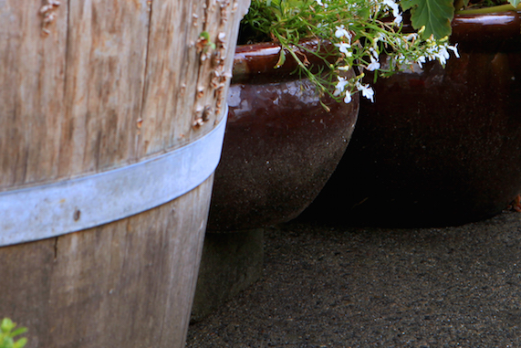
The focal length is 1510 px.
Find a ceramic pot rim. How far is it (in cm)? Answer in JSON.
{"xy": [269, 59], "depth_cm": 191.9}
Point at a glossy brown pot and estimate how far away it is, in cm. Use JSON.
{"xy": [445, 137], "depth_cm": 218.4}
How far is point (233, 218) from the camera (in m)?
1.974
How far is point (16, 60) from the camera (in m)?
1.446
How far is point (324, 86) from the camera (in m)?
1.945
